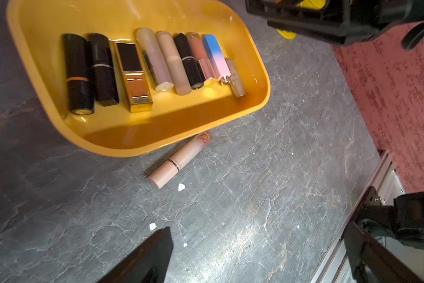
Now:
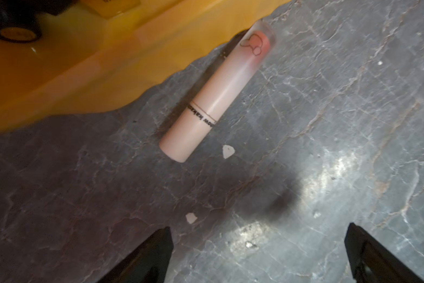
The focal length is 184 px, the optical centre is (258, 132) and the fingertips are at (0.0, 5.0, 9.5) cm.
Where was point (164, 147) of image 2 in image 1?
[153, 178]
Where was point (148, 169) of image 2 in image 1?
[132, 194]
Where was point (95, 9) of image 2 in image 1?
[131, 109]
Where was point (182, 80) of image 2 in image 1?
[163, 147]
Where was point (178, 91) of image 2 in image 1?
[159, 152]
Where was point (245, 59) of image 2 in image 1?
[199, 143]
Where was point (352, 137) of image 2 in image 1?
[242, 185]
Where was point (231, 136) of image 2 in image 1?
[184, 179]
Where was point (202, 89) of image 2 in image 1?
[177, 153]
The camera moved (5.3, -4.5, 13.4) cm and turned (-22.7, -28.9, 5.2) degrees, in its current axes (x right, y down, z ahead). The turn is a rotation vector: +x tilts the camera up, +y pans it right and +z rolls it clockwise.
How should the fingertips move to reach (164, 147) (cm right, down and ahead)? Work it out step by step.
Match in image 1: (153, 178)
Lens distortion: small
With the camera's turn undone = (153, 178) rotated by (22.7, 28.9, -5.2) degrees = (258, 106)
Disparity in x = 258 − 164 = 94 px
Pixels from centre = 258 − 258 = 0 px
Depth = (focal length × move right − pixels from centre × move ahead) ÷ disparity = (184 × 5.3 − 0 × 13.4) ÷ 94 = (975.2 − 0) ÷ 94 = 975.2 ÷ 94 = 10.4 cm
Right of the camera = (x − centre x) × depth ÷ focal length = (164 − 258) × 10.4 ÷ 184 = -5.3 cm
Down from the camera = (y − centre y) × depth ÷ focal length = (147 − 132) × 10.4 ÷ 184 = 0.8 cm
From the fingertips = (right, down, depth) − fingertips = (-5.3, 0.8, 10.4) − (0.0, 5.0, 9.5) = (-5.3, -4.2, 0.9) cm
Would closing now pinch that exact spot? no
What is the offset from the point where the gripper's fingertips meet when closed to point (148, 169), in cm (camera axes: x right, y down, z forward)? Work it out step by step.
Match in image 1: (132, 194)
Lens distortion: small
With the camera's turn undone = (132, 194) rotated by (22.7, 28.9, -5.2) degrees = (246, 119)
Disparity in x = 246 − 148 = 98 px
Pixels from centre = 246 − 258 = -12 px
Depth = (focal length × move right − pixels from centre × move ahead) ÷ disparity = (184 × 5.3 − (-12) × 13.4) ÷ 98 = (975.2 − (-160.8)) ÷ 98 = 1136 ÷ 98 = 11.6 cm
Right of the camera = (x − centre x) × depth ÷ focal length = (148 − 258) × 11.6 ÷ 184 = -6.9 cm
Down from the camera = (y − centre y) × depth ÷ focal length = (169 − 132) × 11.6 ÷ 184 = 2.3 cm
From the fingertips = (right, down, depth) − fingertips = (-6.9, 2.3, 11.6) − (0.0, 5.0, 9.5) = (-6.9, -2.7, 2.1) cm
Would closing now pinch that exact spot? no
